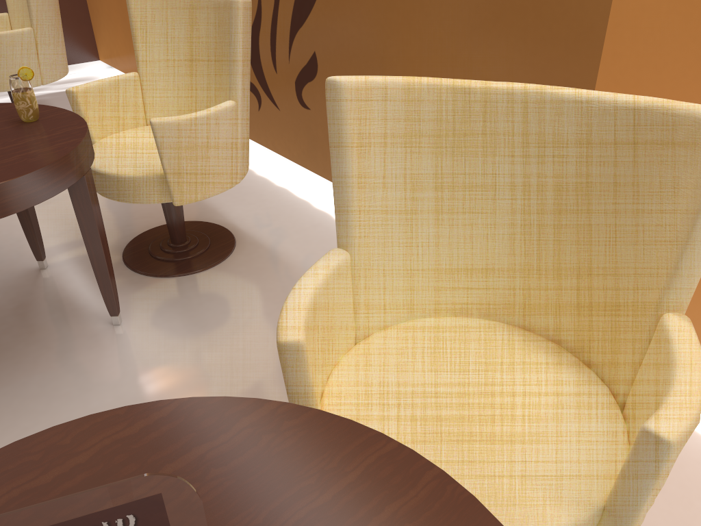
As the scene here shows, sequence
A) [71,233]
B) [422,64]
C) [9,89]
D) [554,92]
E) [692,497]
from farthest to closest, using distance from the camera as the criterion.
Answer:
[9,89] → [71,233] → [422,64] → [692,497] → [554,92]

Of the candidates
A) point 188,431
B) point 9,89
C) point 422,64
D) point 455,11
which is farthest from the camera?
point 9,89

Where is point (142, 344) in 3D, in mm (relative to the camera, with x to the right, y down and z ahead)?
(-712, 280, 2074)

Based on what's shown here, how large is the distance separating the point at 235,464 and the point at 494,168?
798mm

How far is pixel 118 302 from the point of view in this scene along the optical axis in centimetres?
214

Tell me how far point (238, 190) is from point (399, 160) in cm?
201

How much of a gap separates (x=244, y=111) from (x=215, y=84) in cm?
36

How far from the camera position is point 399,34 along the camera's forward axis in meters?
2.27

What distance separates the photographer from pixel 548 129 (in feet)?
3.91

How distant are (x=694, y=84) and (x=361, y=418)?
3.85ft

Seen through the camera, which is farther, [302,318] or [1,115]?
[1,115]

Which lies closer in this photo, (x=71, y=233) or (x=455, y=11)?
(x=455, y=11)

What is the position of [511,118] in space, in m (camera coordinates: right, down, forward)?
(0.32, -0.29, 1.21)

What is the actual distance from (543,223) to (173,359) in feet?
4.26

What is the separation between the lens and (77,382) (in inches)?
75.5

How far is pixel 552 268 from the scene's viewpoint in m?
1.29

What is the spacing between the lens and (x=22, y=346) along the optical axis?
207 cm

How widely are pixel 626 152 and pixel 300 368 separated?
708 mm

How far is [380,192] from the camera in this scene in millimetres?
1256

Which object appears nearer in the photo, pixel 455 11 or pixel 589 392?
pixel 589 392

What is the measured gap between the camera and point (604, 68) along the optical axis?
168 centimetres

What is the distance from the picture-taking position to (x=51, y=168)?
169 cm

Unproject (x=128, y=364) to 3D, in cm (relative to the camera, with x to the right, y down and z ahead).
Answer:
(-73, 33, 199)
